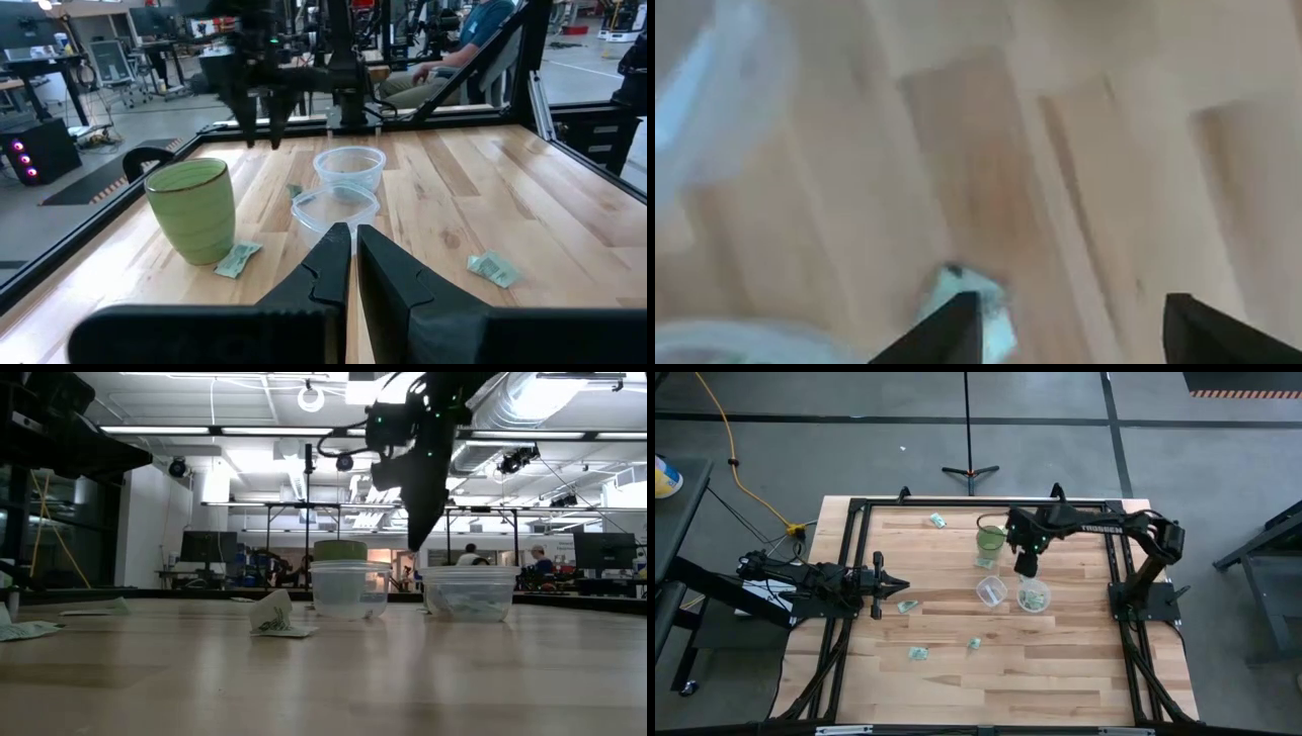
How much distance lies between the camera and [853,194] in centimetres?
19.7

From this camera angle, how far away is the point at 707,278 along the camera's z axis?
0.669 ft

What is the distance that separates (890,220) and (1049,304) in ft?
0.204

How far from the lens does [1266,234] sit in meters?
0.185

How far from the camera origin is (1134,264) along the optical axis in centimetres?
18.9

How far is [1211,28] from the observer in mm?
183

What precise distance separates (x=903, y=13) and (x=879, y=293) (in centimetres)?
9.6

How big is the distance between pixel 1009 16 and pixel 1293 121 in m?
0.102

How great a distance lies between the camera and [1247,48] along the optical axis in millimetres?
183

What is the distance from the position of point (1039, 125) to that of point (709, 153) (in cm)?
11.3

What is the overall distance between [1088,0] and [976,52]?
0.132 ft

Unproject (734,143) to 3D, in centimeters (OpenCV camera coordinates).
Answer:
(-8.3, -1.3, 20.0)

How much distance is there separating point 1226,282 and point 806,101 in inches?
6.17

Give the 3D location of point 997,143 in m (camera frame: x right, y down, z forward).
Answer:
(0.007, -0.013, 0.191)

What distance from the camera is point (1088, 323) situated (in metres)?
0.192

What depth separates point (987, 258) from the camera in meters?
0.194

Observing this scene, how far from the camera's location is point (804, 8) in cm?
19.5

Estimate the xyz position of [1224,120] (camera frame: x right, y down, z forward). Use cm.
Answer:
(8.3, -2.1, 18.4)
